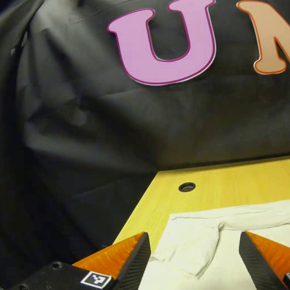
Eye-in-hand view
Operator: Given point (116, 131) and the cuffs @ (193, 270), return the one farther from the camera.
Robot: Point (116, 131)
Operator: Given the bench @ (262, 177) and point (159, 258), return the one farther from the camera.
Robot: The bench @ (262, 177)
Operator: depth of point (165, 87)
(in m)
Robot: 0.476 m
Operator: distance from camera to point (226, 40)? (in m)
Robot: 0.366 m
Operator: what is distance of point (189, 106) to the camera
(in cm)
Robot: 48.6 cm
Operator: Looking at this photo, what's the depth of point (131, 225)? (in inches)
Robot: 15.6 in
